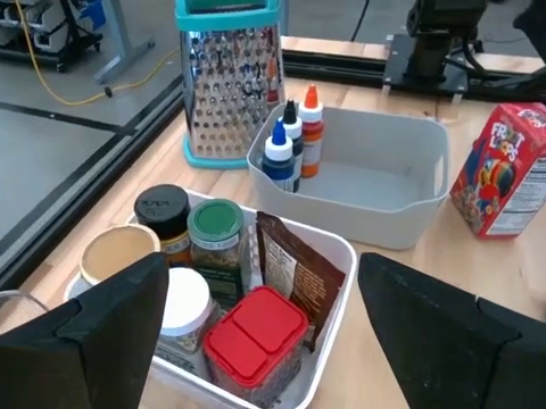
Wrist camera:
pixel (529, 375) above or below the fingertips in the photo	below
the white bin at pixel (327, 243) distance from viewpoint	11.8 inches
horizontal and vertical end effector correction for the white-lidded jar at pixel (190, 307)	left: 1.5 inches, then down: 3.3 inches
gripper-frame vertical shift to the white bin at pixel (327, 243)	down: 2.9 inches
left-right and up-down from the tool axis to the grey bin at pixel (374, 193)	right: 6.4 inches, then down: 3.2 inches
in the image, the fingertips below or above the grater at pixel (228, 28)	below
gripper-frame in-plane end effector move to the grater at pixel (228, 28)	left: 0.7 inches, then up: 4.0 inches
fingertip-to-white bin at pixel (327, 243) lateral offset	right: 2.6 inches
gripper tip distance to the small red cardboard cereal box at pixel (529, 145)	13.2 inches
